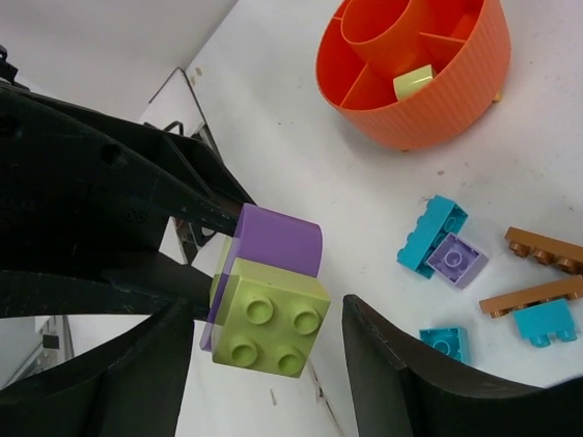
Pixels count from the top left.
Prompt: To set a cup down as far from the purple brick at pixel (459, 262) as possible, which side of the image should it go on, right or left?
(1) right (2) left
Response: 2

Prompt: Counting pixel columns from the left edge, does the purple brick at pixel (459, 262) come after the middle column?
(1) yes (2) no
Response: 1

